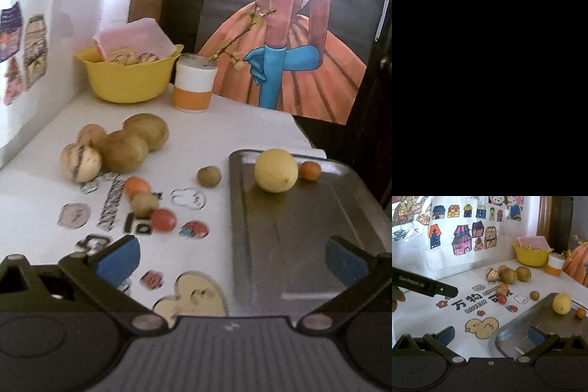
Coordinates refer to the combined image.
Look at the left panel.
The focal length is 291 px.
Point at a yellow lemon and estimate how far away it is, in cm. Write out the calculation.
Location: (276, 170)
Edges: (253, 170), (298, 170)
Size in pixels = 298 − 253 = 45 px
True size ≈ 5.6 cm
Distance = focal length × true size ÷ size in pixels = 291 × 5.6 ÷ 45 = 36.2 cm
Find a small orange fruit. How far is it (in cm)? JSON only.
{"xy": [309, 170], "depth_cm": 40.8}
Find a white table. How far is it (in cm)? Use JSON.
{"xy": [15, 209], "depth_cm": 24.0}
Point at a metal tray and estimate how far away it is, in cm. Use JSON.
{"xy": [308, 240], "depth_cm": 30.7}
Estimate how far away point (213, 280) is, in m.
0.24
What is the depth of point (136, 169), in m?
0.36
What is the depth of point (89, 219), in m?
0.26
